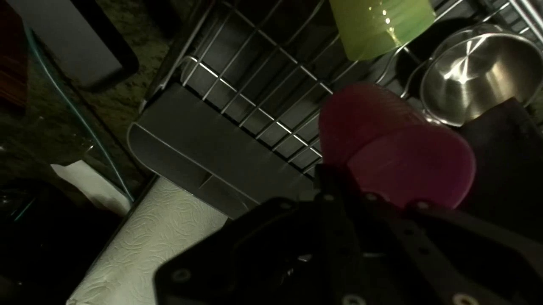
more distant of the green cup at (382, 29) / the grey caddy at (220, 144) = grey caddy
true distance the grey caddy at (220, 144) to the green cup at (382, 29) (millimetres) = 231
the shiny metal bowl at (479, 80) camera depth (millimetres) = 290
